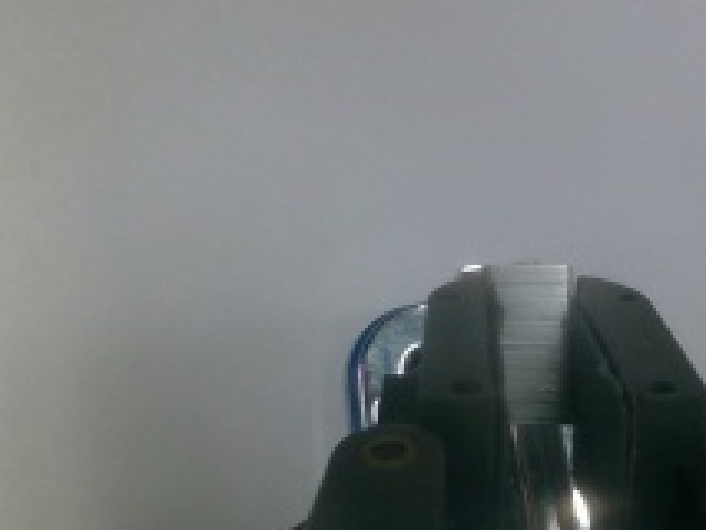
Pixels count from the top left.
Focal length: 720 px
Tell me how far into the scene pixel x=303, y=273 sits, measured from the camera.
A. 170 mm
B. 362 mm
A.

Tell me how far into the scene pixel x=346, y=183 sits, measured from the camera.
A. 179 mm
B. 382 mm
A.

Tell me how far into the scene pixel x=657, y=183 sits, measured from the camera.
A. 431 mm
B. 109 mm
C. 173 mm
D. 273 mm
C.

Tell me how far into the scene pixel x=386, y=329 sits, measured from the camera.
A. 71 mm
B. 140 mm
B.

